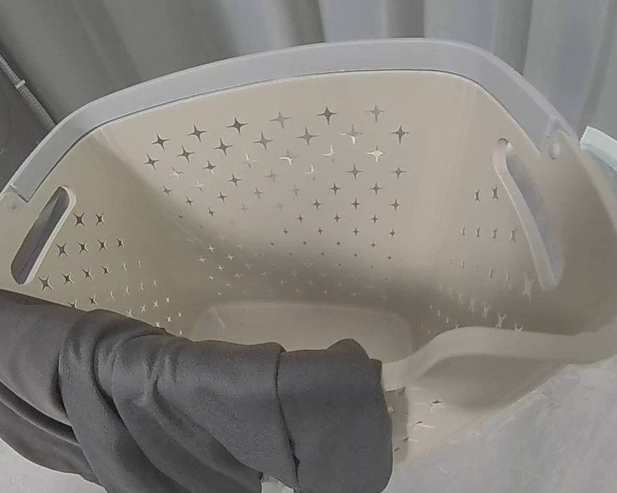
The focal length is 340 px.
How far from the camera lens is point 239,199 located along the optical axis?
1.286ft

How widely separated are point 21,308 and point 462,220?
343 mm

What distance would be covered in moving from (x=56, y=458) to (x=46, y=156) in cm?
28.3

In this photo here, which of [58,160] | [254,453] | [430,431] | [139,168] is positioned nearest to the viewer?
[254,453]

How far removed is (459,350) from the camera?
0.349ft

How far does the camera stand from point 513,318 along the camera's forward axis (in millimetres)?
212

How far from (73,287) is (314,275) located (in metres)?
0.311

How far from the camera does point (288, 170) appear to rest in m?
0.359

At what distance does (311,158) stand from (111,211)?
0.219m

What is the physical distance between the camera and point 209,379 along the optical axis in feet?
0.431

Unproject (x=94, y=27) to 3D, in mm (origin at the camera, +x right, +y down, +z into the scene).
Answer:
(-351, -435, 525)

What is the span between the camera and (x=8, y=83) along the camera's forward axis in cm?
40.2

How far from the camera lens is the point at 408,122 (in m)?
0.310

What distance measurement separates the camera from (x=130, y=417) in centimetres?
13.9

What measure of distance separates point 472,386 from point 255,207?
310 millimetres

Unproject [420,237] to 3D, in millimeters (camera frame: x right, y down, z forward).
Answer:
(122, -12, 391)

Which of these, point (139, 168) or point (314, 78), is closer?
point (314, 78)

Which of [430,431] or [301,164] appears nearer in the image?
[430,431]

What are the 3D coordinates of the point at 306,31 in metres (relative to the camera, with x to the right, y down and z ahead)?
(0.016, -0.388, 0.606)

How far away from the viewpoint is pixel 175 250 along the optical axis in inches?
17.32

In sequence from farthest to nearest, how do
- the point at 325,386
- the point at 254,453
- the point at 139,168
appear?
the point at 139,168 > the point at 254,453 > the point at 325,386

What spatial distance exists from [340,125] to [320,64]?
0.057 m

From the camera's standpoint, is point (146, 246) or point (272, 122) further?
point (146, 246)
